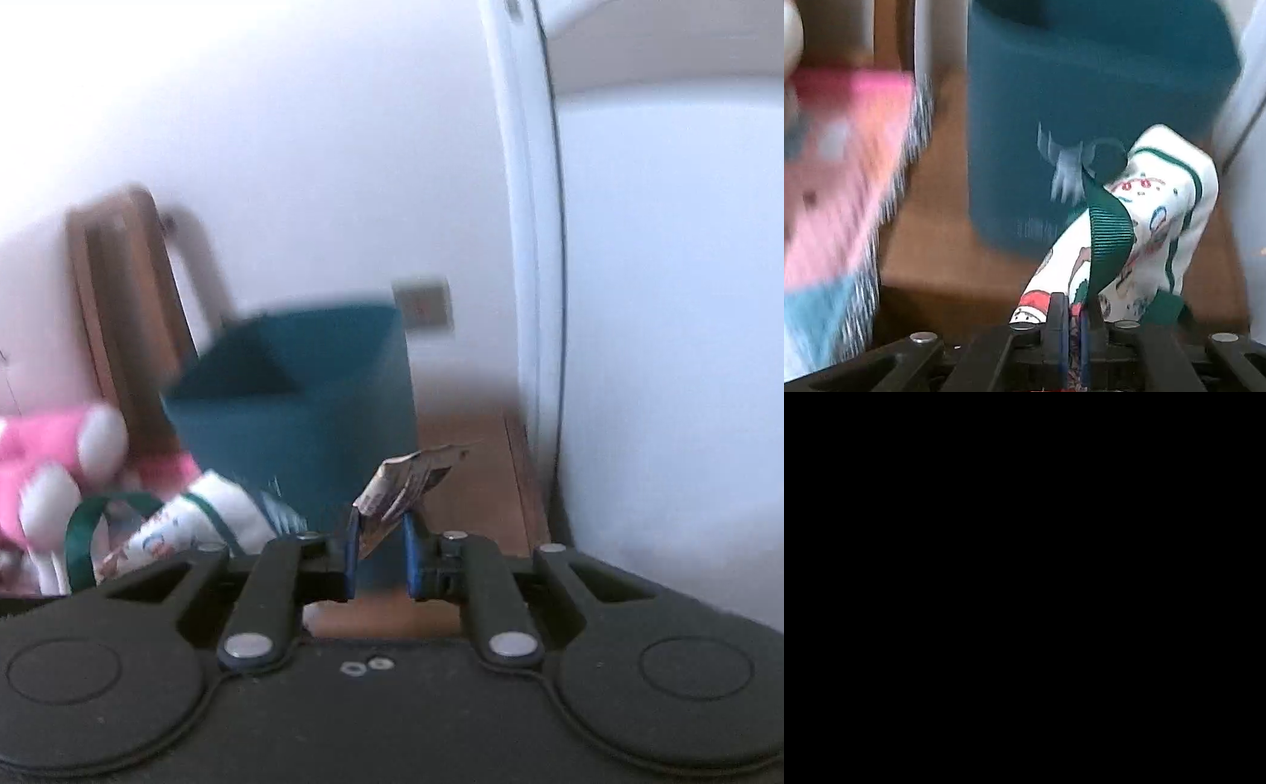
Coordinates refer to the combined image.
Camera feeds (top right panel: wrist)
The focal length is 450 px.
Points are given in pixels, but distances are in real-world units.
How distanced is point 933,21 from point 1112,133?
0.45 metres

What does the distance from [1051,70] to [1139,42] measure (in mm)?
224

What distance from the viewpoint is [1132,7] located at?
0.43 m

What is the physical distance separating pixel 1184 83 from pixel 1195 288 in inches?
12.26

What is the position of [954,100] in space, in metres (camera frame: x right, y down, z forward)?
(-0.106, -0.142, 0.655)

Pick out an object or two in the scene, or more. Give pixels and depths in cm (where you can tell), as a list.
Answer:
- green ribbon (1111, 236)
- teal plastic bin (1096, 84): 27.9 cm

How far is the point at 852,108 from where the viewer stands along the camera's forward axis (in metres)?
0.59

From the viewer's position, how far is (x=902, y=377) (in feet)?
0.26

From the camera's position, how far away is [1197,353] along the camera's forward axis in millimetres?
91

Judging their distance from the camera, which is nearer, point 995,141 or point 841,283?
point 995,141

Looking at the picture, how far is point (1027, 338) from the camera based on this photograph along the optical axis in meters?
0.10

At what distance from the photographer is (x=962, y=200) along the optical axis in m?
0.55

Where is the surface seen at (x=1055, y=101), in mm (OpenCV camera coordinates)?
(20, -64, 299)

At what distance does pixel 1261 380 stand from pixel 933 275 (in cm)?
44.5

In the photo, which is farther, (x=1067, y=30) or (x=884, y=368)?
(x=1067, y=30)

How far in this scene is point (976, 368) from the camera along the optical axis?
80 mm

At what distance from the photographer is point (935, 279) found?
1.588 feet

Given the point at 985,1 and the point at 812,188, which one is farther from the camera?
the point at 812,188
